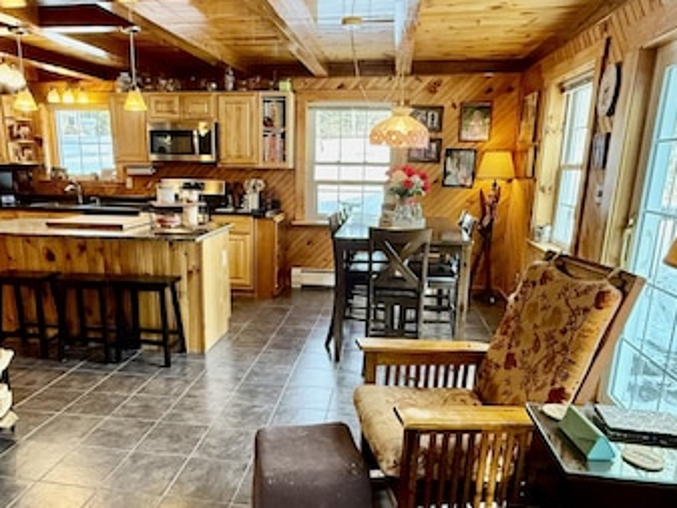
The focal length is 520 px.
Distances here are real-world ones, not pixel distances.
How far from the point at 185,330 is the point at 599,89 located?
3.20m

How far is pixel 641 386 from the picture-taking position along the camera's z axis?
2803 mm

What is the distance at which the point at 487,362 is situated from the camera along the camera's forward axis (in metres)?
2.09

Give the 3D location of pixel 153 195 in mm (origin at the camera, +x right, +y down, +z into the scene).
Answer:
(-2209, -667, 6037)

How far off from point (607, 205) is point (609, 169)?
202mm

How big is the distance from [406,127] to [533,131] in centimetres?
144

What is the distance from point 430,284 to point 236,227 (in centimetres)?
236

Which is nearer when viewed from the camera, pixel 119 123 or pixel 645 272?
pixel 645 272

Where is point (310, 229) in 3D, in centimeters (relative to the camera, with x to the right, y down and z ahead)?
(-35, -26, 603)

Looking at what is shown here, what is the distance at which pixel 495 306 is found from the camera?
5.33 metres

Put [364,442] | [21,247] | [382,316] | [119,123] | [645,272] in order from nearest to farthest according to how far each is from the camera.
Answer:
[364,442] → [645,272] → [21,247] → [382,316] → [119,123]

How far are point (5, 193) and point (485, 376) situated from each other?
5963 mm

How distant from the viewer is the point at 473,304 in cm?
539

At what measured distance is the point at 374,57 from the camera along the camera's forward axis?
17.5 ft

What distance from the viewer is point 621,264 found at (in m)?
2.95

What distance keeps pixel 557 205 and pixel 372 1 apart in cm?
228

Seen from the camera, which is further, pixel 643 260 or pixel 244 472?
pixel 643 260

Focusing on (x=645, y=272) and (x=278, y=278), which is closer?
(x=645, y=272)

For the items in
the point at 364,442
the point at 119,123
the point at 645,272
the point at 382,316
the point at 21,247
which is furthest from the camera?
the point at 119,123

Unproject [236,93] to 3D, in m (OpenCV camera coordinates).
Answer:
(-1.12, -1.70, 5.61)

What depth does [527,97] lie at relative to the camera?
5222 mm

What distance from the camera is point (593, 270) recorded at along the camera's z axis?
1.90 metres

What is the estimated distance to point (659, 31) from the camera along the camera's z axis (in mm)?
2690
